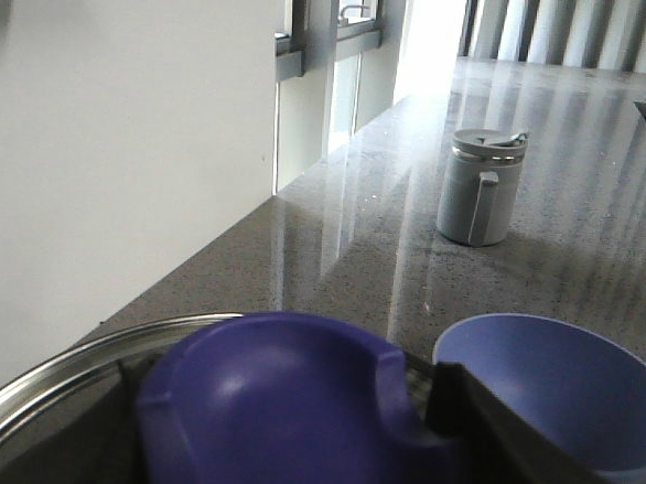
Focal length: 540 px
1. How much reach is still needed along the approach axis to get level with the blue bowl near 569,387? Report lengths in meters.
0.227 meters ahead.
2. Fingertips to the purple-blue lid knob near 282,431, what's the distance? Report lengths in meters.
Roughly 0.024 meters.
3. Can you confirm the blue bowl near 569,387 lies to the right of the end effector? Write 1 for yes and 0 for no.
1
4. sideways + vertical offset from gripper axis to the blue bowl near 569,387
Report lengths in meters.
Move the gripper 0.190 meters to the right and 0.160 meters down.
